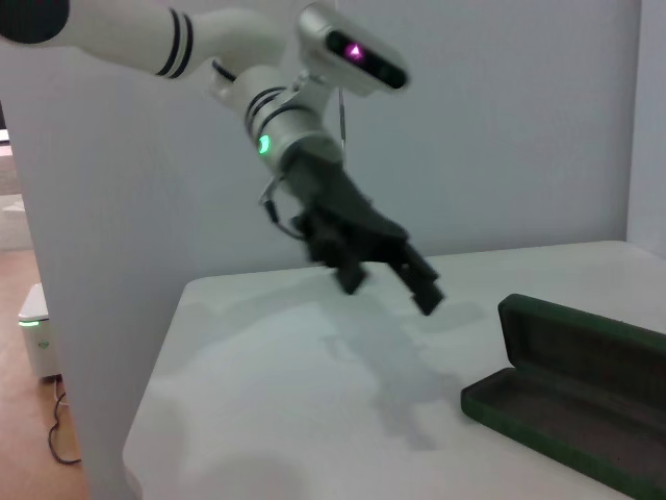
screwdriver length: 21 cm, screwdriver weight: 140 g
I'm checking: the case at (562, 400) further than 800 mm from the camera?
no
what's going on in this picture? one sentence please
a white robot arm with a dark gripper is reaching over a white table that has an open green case on it.
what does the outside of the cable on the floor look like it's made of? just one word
plastic
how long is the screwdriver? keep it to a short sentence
the screwdriver is 21 cm long.
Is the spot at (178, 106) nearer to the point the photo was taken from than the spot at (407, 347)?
no
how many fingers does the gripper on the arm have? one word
two
